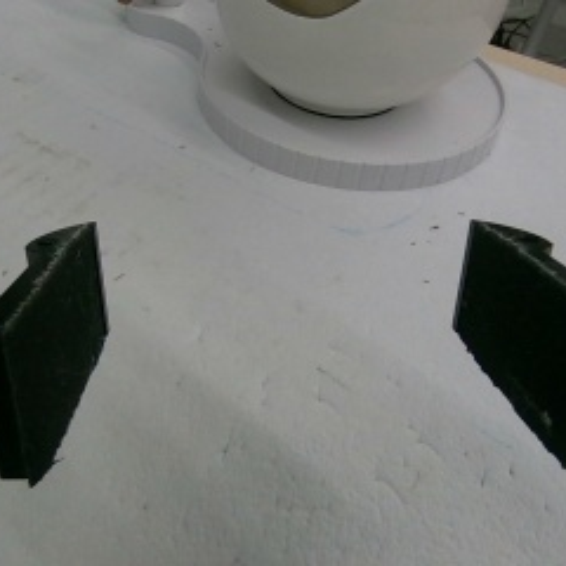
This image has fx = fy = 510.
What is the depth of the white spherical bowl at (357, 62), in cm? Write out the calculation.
Actual span ≈ 10.1 cm
Edges: (241, 57), (472, 57)
Span in pixels = 472 - 241 = 231 px
Depth = focal length * actual span / span in pixels = 510 * 10.1 / 231 = 22.3 cm
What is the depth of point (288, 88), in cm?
23.7
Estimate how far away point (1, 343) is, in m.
0.071
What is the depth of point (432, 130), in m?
0.251
